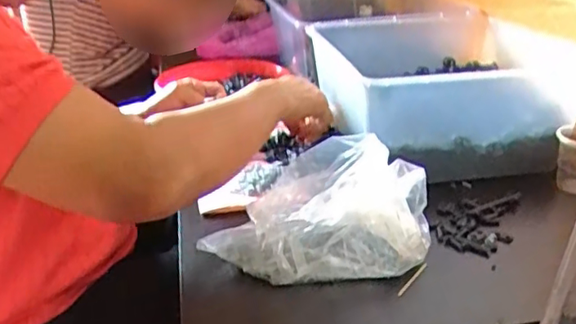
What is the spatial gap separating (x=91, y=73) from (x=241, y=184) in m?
1.207

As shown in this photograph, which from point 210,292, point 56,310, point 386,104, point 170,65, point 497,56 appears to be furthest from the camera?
point 170,65

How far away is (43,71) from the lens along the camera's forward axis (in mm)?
580

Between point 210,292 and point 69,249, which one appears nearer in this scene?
point 210,292

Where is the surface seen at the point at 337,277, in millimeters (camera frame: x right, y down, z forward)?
(45, 106, 526)

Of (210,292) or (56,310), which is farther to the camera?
(56,310)

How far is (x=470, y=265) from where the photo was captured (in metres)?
0.565

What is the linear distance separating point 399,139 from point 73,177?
0.360m

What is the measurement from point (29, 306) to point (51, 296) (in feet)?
0.089

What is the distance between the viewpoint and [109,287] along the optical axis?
73.5cm

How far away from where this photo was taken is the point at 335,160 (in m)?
0.630

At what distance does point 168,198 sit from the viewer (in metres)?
0.556

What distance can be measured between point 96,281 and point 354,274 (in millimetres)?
365

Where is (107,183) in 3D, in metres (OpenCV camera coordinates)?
(-0.185, 0.022, 0.589)

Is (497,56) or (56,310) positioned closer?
(56,310)

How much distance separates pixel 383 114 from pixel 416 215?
0.120 metres

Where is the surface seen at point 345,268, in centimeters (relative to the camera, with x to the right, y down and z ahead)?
(5.1, 9.6, 52.0)

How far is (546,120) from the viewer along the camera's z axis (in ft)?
2.356

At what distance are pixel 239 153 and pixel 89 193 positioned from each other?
0.162 meters

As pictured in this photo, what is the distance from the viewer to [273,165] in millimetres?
767

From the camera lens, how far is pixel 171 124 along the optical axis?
57.0cm

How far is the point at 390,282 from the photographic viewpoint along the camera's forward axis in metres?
0.534

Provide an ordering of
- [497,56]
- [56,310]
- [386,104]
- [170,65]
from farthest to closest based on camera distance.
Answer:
1. [170,65]
2. [497,56]
3. [56,310]
4. [386,104]
